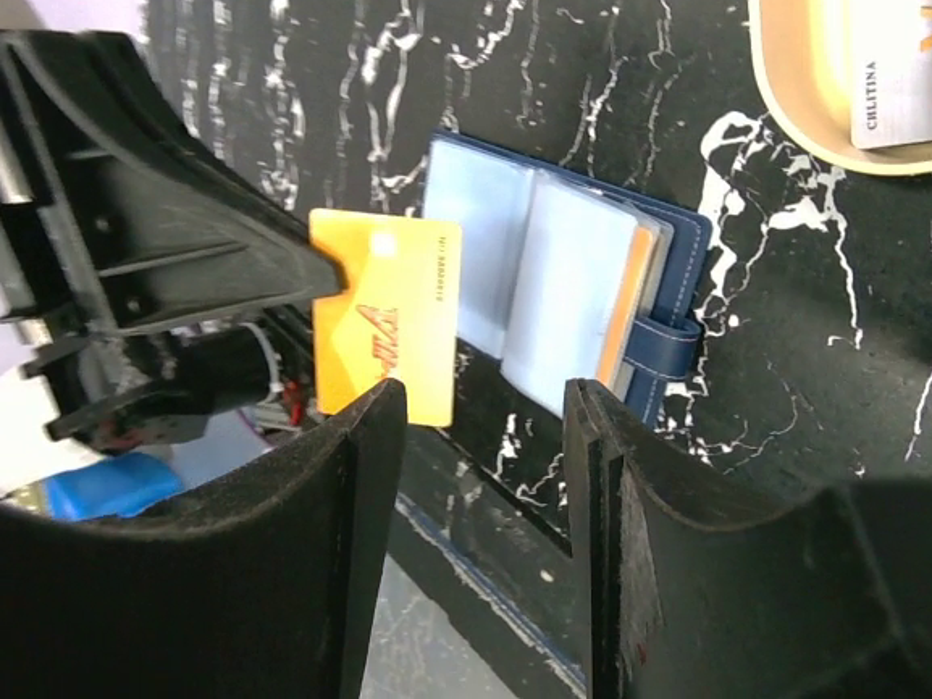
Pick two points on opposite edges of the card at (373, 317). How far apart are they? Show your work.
Actual size ~ 5.4 cm
Edges: (313, 315), (455, 322)
Size in pixels = sqrt((455 - 313)**2 + (322 - 315)**2) = 142 px
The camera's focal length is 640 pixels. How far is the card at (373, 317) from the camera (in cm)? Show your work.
Distance = focal length * actual size / size in pixels = 640 * 5.4 / 142 = 24.3 cm
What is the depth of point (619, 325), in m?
0.246
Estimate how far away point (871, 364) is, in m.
0.206
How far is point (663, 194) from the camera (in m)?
0.245
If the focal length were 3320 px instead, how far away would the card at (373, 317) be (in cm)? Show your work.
Distance = focal length * actual size / size in pixels = 3320 * 5.4 / 142 = 126.3 cm
